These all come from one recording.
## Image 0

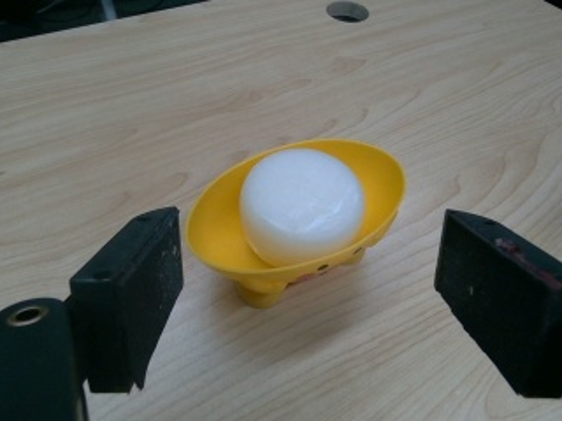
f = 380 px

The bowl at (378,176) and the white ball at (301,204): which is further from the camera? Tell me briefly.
The bowl is the more distant one.
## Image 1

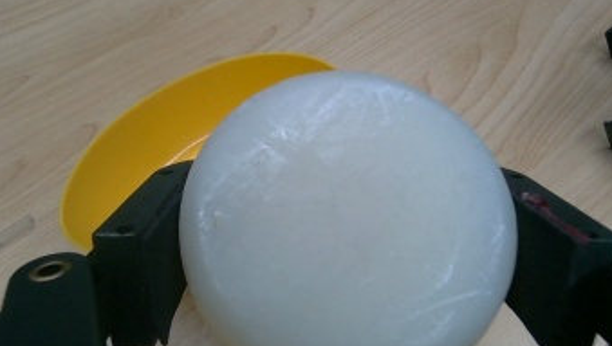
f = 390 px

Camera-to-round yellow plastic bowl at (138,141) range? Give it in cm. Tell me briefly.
17 cm from the camera.
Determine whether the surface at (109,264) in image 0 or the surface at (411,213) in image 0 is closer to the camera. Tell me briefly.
The nearer one is the surface at (109,264) in image 0.
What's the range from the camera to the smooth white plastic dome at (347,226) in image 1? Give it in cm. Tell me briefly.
Looks like 7 cm.
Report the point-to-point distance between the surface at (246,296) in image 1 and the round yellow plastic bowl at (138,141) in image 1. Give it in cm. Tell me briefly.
Roughly 12 cm in a straight line.
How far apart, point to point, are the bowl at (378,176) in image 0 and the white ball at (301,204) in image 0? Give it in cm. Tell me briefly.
~6 cm
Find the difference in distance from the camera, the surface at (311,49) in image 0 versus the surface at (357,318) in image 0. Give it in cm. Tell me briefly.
My estimate is 16 cm.
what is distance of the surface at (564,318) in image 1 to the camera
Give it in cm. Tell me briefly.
7 cm from the camera.
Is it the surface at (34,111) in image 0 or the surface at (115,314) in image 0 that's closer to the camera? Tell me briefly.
It's the surface at (115,314) in image 0.
